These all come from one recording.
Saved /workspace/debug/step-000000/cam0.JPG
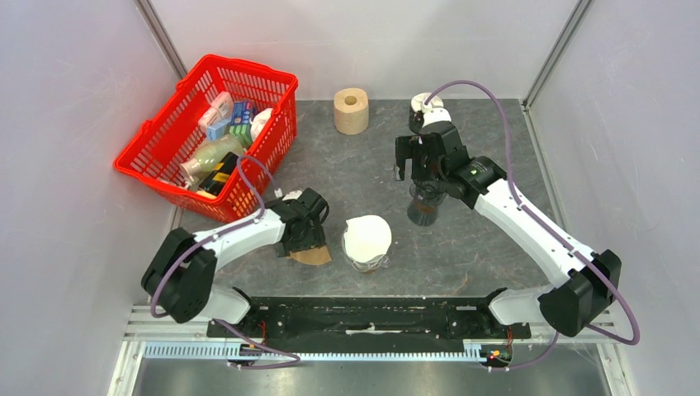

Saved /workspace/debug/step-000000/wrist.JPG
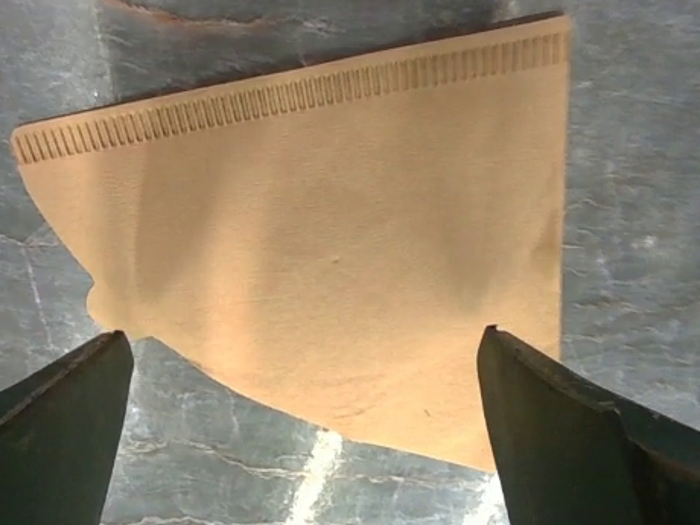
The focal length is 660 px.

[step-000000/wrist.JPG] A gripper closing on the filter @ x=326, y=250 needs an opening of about 0.111m.
